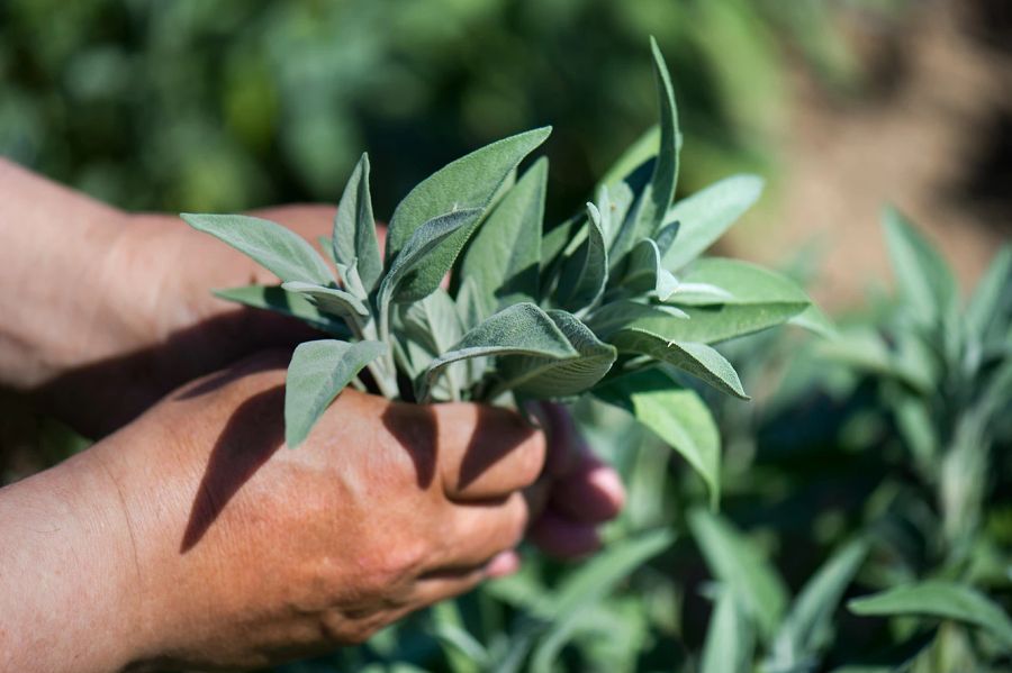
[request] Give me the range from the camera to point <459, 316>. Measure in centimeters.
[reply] 62.1
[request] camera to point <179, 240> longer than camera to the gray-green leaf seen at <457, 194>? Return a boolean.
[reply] True
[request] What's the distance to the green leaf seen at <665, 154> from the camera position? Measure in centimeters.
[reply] 59.6
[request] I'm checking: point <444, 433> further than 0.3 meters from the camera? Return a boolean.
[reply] True
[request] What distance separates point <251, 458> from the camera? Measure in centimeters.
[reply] 59.2
